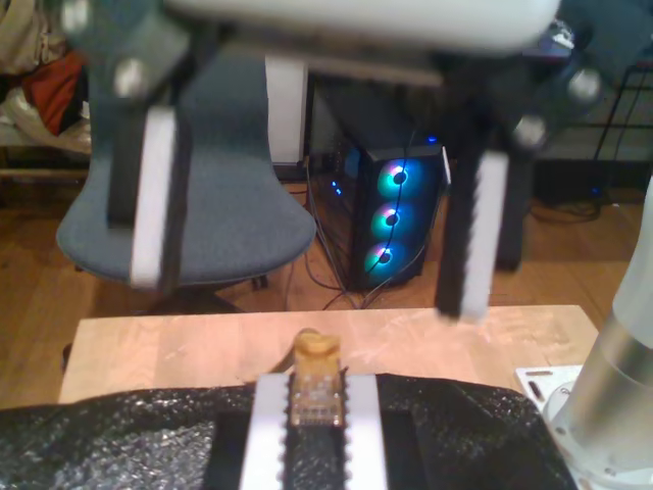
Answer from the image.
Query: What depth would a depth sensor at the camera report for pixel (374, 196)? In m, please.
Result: 1.60m.
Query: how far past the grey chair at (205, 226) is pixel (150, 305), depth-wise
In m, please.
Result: 0.43m.
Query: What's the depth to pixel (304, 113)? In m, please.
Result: 2.05m.
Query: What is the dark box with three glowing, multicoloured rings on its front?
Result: A desktop computer tower
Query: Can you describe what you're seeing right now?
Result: A small clear, amber-tinted connector is held between two gripper fingers over a table partly covered in shiny black material, with another gripper's jaws in the foreground and a chair and a computer on the wooden floor behind.
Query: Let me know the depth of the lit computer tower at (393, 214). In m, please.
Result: 1.66m.
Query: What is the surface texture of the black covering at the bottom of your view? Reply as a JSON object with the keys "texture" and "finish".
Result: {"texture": "crinkled", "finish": "shiny"}
